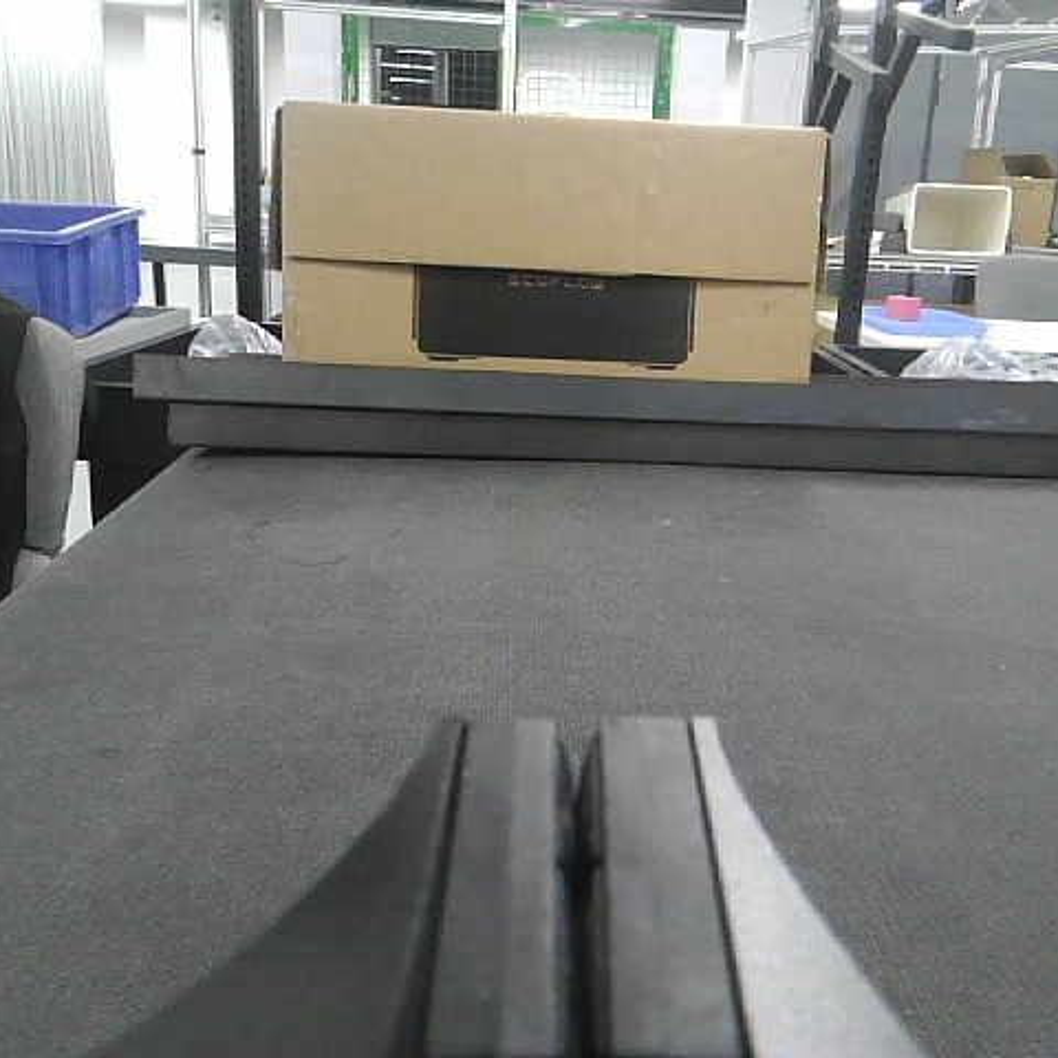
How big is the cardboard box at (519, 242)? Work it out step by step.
Actual size ≈ 46.9 cm
Edge pixels: (277, 230), (816, 257)
Apparent size = √((816 − 277)² + (257 − 230)²) = 540 px
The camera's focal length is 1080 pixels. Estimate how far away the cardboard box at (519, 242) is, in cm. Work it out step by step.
Distance = focal length × actual size / apparent size = 1080 × 46.9 / 540 = 93.8 cm
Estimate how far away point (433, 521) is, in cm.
77.1
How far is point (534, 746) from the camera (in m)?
0.10
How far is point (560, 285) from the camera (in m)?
0.94
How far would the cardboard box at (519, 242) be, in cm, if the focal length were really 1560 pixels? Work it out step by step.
Distance = focal length × actual size / apparent size = 1560 × 46.9 / 540 = 135.5 cm
